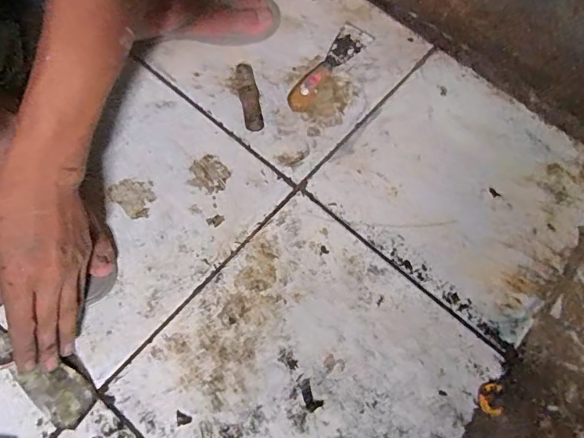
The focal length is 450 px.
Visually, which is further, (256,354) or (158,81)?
(158,81)

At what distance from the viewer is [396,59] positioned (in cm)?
62.0

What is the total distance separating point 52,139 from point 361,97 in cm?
37.9

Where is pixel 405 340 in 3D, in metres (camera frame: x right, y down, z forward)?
(0.120, 0.128, 0.474)

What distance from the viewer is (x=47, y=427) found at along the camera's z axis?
1.421 feet

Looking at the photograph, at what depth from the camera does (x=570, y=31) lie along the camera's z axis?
522mm

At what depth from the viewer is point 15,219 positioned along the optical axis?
36.4cm

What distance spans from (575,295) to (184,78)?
542 millimetres

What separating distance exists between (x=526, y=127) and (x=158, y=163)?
471 mm

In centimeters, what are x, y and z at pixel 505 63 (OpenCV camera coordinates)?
(28.3, -20.7, 59.3)

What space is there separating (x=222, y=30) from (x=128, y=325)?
390mm

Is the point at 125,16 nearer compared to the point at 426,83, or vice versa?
the point at 125,16

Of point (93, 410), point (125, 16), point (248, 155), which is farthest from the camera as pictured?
point (248, 155)

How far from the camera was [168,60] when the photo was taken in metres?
0.600

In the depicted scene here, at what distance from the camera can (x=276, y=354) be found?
46.4 centimetres

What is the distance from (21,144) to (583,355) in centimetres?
57.8

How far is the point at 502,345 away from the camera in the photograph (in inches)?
18.74

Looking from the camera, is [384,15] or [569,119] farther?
[384,15]

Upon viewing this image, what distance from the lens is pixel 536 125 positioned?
0.584 meters

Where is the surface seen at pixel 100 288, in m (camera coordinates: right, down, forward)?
(-0.199, 0.073, 0.466)

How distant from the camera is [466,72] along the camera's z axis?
616 millimetres

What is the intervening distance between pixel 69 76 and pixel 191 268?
0.229m

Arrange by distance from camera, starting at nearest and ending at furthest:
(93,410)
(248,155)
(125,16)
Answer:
(125,16) → (93,410) → (248,155)
